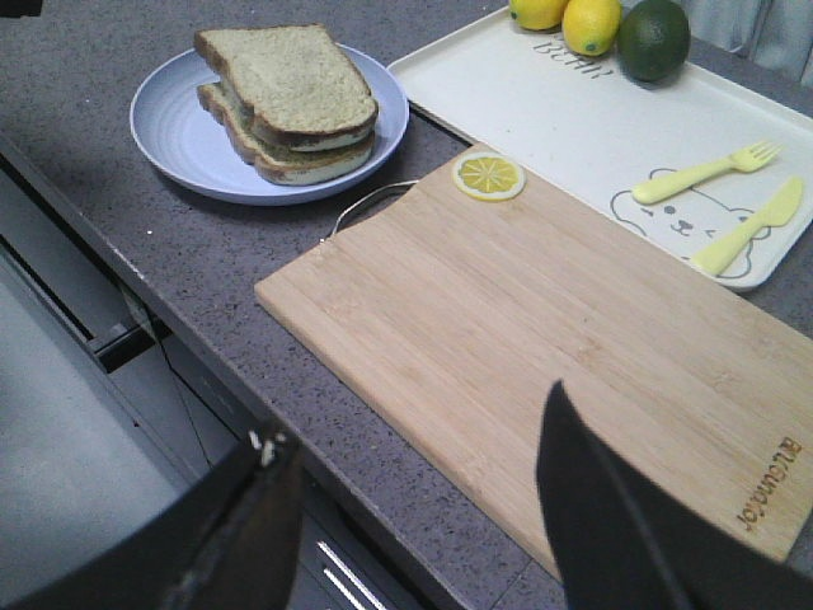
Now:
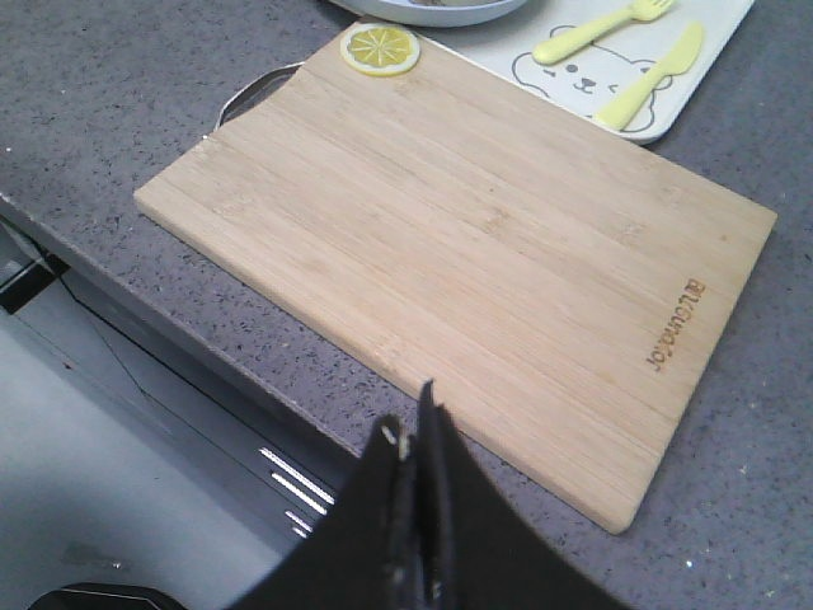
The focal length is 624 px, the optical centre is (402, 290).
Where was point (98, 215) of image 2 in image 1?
[219, 300]
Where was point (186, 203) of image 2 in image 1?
[299, 300]
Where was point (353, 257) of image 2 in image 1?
[447, 369]
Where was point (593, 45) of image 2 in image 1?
[692, 189]
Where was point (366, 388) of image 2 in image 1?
[447, 503]
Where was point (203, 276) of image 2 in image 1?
[305, 369]
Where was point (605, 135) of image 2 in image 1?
[701, 279]
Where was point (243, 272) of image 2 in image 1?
[342, 371]
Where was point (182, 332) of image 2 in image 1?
[279, 420]
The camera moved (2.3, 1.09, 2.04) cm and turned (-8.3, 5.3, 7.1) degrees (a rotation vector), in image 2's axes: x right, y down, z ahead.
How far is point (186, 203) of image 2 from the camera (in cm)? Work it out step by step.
Same point in image 1: (299, 300)
Lens distortion: small
With the camera's turn undone = (299, 300) rotated by (8.3, -5.3, -7.1) degrees = (234, 225)
Shift in x = 234 - 186 = 48 px
Pixels from centre = 234 - 402 = -168 px
Depth = (focal length · move right - pixels from centre · move ahead) / shift = (624 · 2.3 - (-168) · 2.04) / 48 = (1435.2 - (-342.72)) / 48 = 1777.92 / 48 = 37.0 cm
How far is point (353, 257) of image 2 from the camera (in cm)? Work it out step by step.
Same point in image 1: (447, 369)
Lens distortion: small
With the camera's turn undone = (447, 369) rotated by (8.3, -5.3, -7.1) degrees = (393, 276)
Shift in x = 393 - 353 = 40 px
Pixels from centre = 393 - 402 = -9 px
Depth = (focal length · move right - pixels from centre · move ahead) / shift = (624 · 2.3 - (-9) · 2.04) / 40 = (1435.2 - (-18.36)) / 40 = 1453.56 / 40 = 36.3 cm
